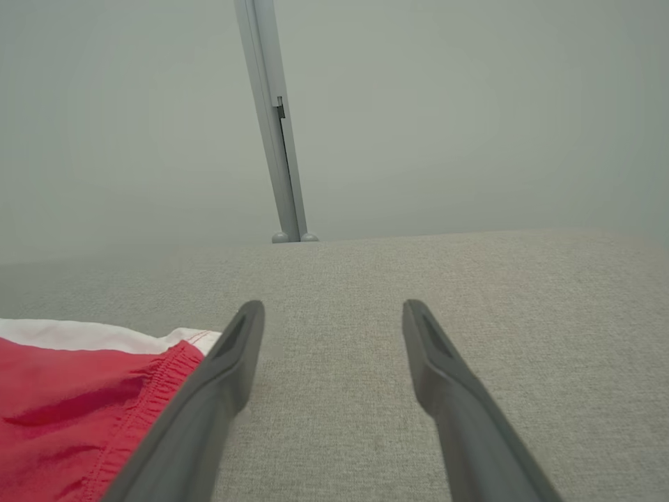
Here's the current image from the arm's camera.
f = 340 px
Which is the more faraway one, the spot at pixel (56,240) or the spot at pixel (60,101)? The spot at pixel (56,240).
Which is the more faraway one, the spot at pixel (431,355) or the spot at pixel (41,141)? The spot at pixel (41,141).
Which is the more faraway one, the spot at pixel (419,286) or the spot at pixel (458,482)? The spot at pixel (419,286).
Please tell me the depth of the spot at pixel (481,421) as seen from the camera. Answer in millimeters. 66 mm.
